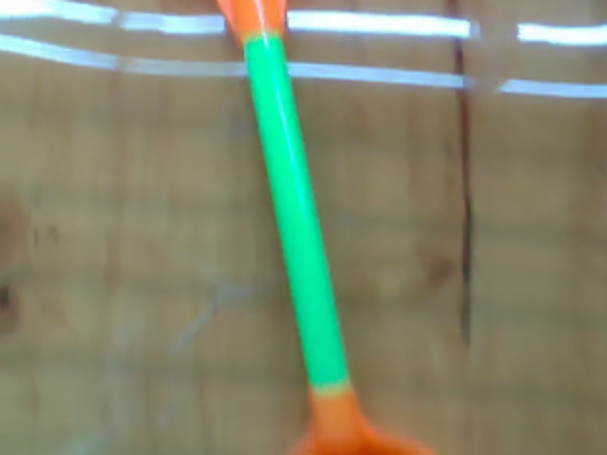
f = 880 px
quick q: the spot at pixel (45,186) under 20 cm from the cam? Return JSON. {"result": false}
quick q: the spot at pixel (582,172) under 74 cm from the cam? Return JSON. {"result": true}
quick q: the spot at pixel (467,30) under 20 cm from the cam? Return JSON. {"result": false}
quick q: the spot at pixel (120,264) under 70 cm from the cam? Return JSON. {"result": true}
